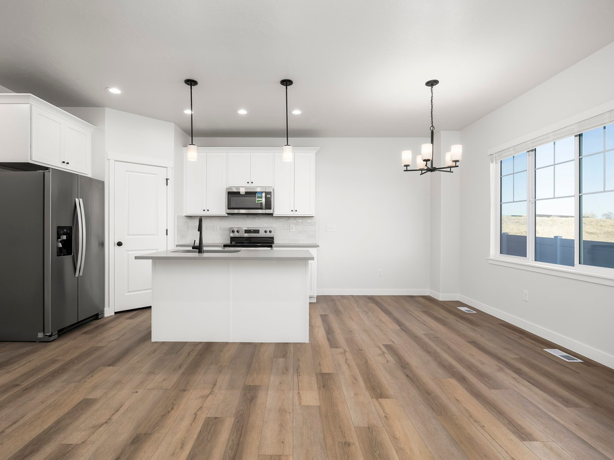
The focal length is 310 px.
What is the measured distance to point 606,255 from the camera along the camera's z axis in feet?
8.94

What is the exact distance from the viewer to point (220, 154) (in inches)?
200

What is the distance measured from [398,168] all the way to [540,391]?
3.92 meters

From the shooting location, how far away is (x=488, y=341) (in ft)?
10.4

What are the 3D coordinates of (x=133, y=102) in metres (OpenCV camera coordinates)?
(-2.17, -1.60, 3.92)

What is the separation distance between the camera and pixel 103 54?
9.26 ft

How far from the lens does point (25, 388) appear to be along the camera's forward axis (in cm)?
223

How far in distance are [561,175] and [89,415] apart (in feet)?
14.8

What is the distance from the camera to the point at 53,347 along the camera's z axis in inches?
120

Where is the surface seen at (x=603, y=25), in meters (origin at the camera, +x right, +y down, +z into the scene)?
(2.25, -1.55, 2.33)

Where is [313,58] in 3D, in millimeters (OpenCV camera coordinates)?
(57, -1573, 2857)

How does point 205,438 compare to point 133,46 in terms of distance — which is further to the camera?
point 133,46

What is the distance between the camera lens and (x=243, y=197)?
502 cm

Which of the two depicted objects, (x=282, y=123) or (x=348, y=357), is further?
(x=282, y=123)

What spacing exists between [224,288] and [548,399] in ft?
8.96

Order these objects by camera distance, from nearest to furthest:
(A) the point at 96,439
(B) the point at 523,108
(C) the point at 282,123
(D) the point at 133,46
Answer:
(A) the point at 96,439, (D) the point at 133,46, (B) the point at 523,108, (C) the point at 282,123

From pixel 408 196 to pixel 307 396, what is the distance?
161 inches

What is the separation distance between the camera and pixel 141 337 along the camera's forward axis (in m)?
3.28

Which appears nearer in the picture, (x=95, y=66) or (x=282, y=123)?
(x=95, y=66)

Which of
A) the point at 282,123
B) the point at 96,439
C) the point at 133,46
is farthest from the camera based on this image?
the point at 282,123

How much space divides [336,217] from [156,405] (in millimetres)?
3936

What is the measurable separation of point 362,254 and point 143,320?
3416 mm

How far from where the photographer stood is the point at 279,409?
6.43ft
